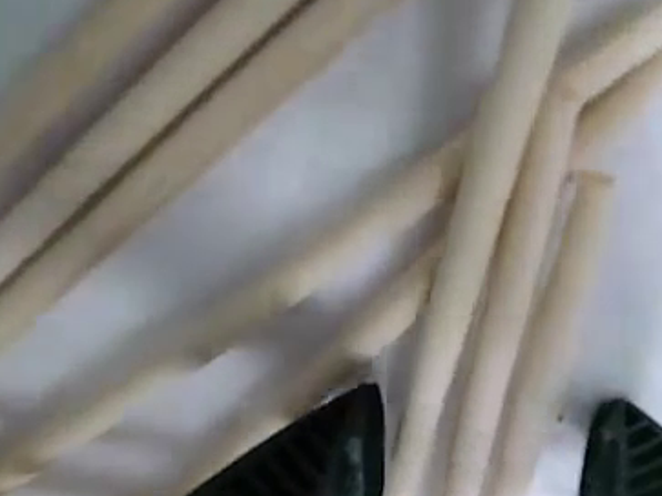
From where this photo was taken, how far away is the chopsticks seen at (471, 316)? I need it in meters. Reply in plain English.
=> The chopsticks seen at (471, 316) sits 0.11 meters from the camera.
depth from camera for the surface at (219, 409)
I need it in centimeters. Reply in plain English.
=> From the viewpoint of this photo, the surface at (219, 409) is 12 centimeters away.
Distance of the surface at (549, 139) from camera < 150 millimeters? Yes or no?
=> Yes
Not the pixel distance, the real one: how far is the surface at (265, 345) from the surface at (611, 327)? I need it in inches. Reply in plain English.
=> From the surface at (265, 345) to the surface at (611, 327) it is 2 inches.
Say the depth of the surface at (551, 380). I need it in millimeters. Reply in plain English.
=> The range from the camera to the surface at (551, 380) is 108 millimeters.
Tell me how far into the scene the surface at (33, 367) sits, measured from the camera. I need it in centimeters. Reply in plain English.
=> In camera coordinates, the surface at (33, 367) has a depth of 13 centimeters.
